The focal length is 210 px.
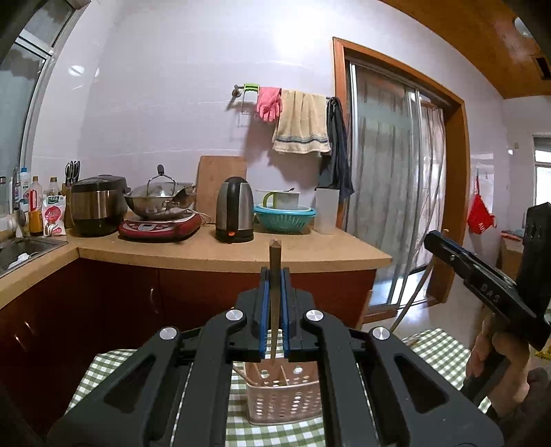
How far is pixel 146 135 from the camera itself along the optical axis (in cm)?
97.7

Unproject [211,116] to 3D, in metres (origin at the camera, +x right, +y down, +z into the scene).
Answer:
(-0.348, -0.581, 1.023)

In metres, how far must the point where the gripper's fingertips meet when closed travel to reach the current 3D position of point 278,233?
0.796

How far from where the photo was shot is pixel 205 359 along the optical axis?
0.054 metres

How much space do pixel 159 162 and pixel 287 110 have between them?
0.739 meters

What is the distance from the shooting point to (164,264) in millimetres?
557

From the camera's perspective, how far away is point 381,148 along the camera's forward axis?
4.843 ft

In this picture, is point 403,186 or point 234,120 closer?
point 234,120

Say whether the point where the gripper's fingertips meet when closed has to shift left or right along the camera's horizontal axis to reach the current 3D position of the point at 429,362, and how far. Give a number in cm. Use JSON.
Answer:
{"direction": "right", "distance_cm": 40.8}

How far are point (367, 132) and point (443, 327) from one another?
69.65 inches

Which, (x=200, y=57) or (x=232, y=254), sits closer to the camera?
(x=232, y=254)

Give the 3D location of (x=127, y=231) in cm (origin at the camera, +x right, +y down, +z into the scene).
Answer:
(-53.5, 3.6, 63.7)

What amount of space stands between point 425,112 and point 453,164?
1.893 ft

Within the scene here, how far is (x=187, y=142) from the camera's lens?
1.029 meters

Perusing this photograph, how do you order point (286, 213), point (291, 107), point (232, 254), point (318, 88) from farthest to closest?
point (318, 88), point (291, 107), point (286, 213), point (232, 254)

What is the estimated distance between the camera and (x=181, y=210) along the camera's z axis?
2.615ft

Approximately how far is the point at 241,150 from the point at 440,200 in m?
1.950

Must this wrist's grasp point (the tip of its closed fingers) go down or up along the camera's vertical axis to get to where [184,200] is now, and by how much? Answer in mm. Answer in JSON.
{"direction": "up", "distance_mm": 119}

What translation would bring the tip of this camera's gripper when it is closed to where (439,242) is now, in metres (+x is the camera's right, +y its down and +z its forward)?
(0.160, -0.015, 0.030)

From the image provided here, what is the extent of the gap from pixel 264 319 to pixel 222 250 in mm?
602

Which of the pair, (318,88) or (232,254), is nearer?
(232,254)

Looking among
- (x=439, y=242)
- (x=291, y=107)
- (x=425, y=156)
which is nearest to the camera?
(x=439, y=242)

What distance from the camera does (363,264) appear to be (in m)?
0.643

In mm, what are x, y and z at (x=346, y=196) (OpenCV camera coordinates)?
(393, -142, 1121)

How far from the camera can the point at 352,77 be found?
116.6 centimetres

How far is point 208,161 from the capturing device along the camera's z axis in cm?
104.2

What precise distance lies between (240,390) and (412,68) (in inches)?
84.71
